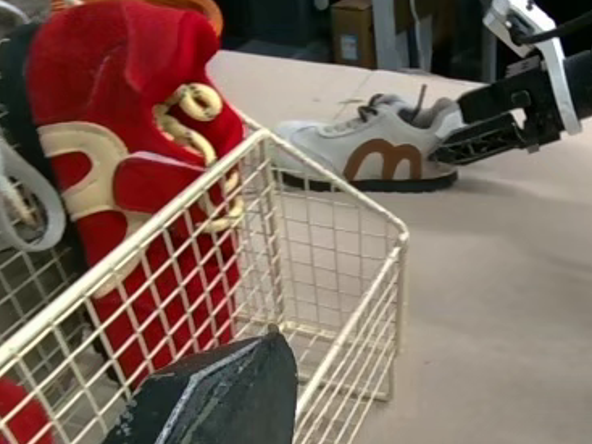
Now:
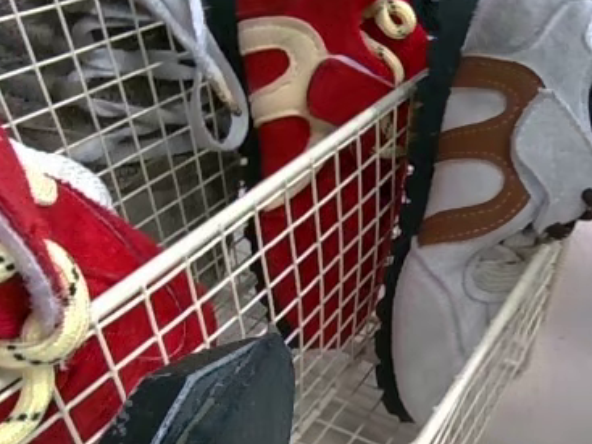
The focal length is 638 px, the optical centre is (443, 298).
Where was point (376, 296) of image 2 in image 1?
hidden
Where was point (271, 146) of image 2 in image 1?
[91, 238]
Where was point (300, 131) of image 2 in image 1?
[117, 222]
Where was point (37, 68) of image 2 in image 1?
out of view
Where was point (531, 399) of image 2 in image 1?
[397, 427]
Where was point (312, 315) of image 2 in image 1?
hidden
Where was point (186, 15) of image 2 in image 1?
out of view
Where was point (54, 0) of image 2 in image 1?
out of view
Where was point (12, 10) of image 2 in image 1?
out of view
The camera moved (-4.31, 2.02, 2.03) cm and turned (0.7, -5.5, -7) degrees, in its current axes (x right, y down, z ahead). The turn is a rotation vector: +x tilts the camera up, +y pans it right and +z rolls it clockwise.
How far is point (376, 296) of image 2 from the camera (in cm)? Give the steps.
In image 1: hidden, so can't triangulate
Estimated depth ≈ 27.8 cm
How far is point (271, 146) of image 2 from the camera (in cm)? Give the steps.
In image 1: (91, 238)
Lens distortion: small
Corrected for the turn = (91, 238) rotated by (-0.7, 5.5, 7) degrees = (176, 212)
Shift in x = 176 − 271 = -95 px
Pixels from centre = 176 − 443 = -267 px
Depth = (focal length × move right − pixels from centre × move ahead) ÷ shift = (638 × (-4.31) − (-267) × 2.03) ÷ (-95) = (-2749.78 − (-542.01)) ÷ (-95) = -2207.77 ÷ (-95) = 23.2 cm
